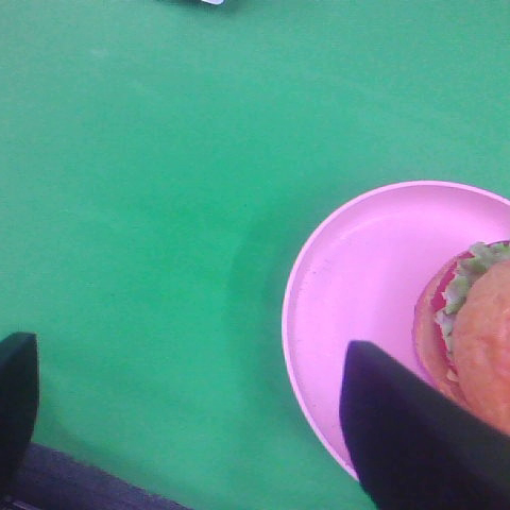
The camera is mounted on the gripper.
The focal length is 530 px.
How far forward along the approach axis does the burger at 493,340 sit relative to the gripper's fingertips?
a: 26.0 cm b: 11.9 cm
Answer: b
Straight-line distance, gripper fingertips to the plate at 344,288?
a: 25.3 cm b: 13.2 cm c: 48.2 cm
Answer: a
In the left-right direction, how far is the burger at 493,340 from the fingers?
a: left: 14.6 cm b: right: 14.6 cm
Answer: b
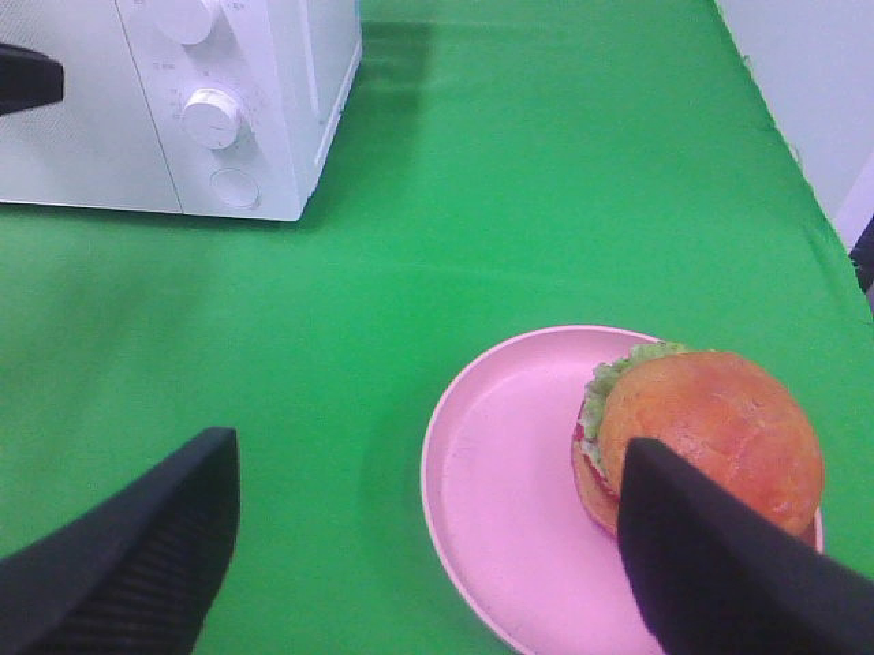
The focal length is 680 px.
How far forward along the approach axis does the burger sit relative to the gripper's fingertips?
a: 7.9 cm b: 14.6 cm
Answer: b
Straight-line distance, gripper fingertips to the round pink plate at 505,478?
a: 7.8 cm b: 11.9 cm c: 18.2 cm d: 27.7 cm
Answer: d
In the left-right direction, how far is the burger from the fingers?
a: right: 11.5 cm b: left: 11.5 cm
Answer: a
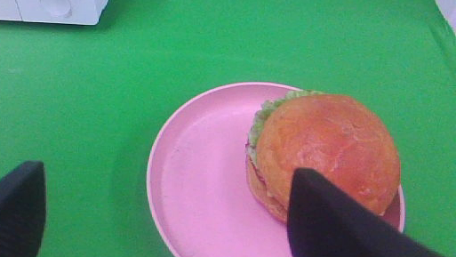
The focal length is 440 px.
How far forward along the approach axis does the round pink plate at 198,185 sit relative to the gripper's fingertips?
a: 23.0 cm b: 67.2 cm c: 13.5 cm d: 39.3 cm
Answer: a
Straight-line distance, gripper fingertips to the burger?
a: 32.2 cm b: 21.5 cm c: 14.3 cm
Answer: b
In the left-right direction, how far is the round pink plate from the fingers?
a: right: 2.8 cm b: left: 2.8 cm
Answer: a
